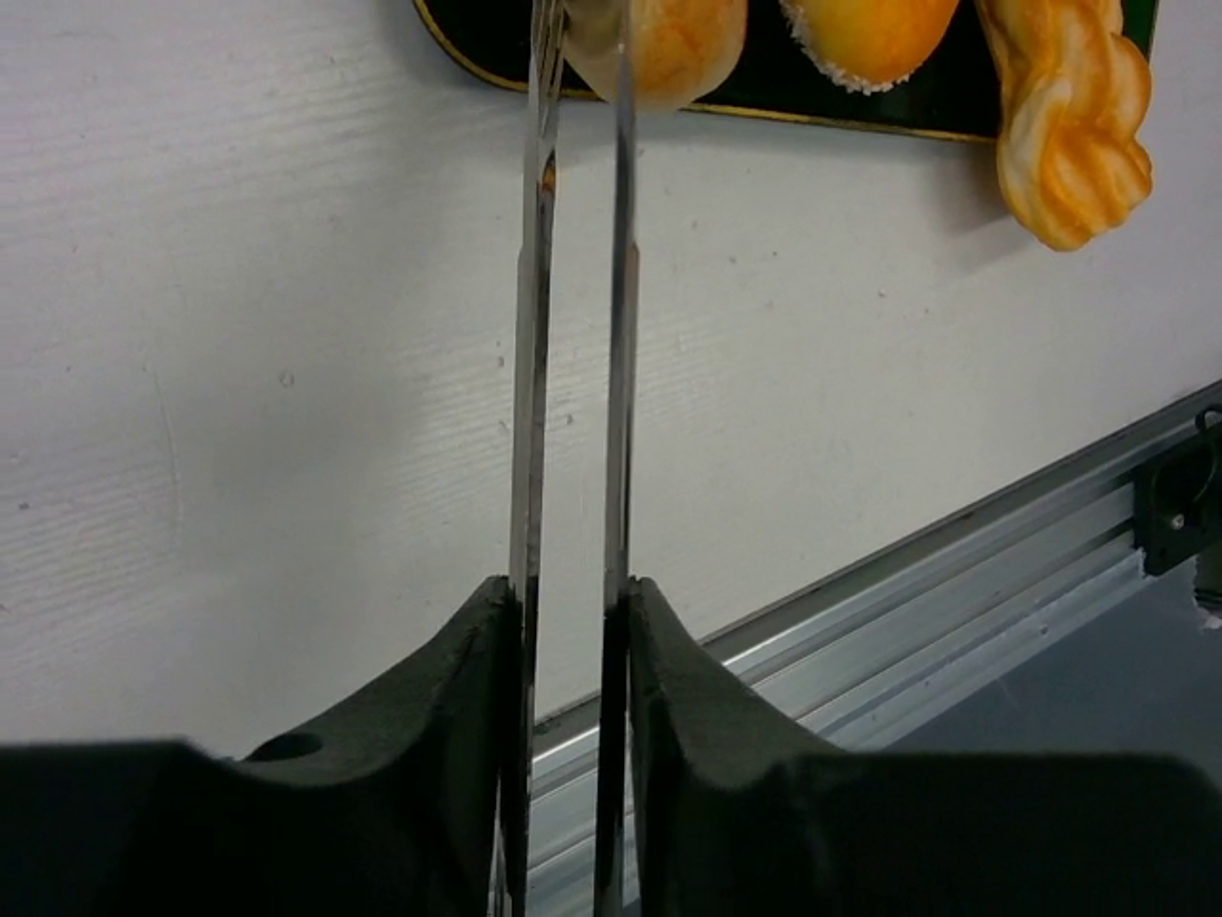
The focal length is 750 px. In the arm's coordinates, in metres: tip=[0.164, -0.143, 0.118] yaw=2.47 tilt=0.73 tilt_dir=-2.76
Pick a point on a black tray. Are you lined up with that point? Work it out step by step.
Black tray: pixel (948, 100)
Going straight down, the gripper lands at: (455, 470)
Gap right in the image ≈ 0.197 m
Gap up in the image ≈ 0.133 m
Image right, in the arm's axes = (cos(yaw), sin(yaw)) = (cos(2.47), sin(2.47)) = (-0.783, 0.622)
Image up, in the arm's axes = (-sin(yaw), cos(yaw)) = (-0.622, -0.783)
Move = gap right × image right + gap up × image up = 0.197 × (-0.783, 0.622) + 0.133 × (-0.622, -0.783) = (-0.237, 0.018) m
Goal = tip + move = (0.164, -0.143) + (-0.237, 0.018) = (-0.073, -0.125) m
Length of the move = √((-0.237)² + 0.018²) = 0.238 m
Lined up (within 0.02 m)? 0.238 ≥ 0.02, so no
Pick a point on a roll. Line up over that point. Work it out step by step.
Roll: pixel (690, 42)
Going straight down, the gripper lands at: (455, 470)
Gap right in the image ≈ 0.056 m
Gap up in the image ≈ 0.122 m
Image right, in the arm's axes = (cos(yaw), sin(yaw)) = (cos(2.47), sin(2.47)) = (-0.783, 0.622)
Image up, in the arm's axes = (-sin(yaw), cos(yaw)) = (-0.622, -0.783)
Move = gap right × image right + gap up × image up = 0.056 × (-0.783, 0.622) + 0.122 × (-0.622, -0.783) = (-0.120, -0.061) m
Goal = tip + move = (0.164, -0.143) + (-0.120, -0.061) = (0.044, -0.204) m
Length of the move = √((-0.120)² + (-0.061)²) = 0.135 m
Lined up before moving (within 0.02 m)? 0.135 ≥ 0.02, so no
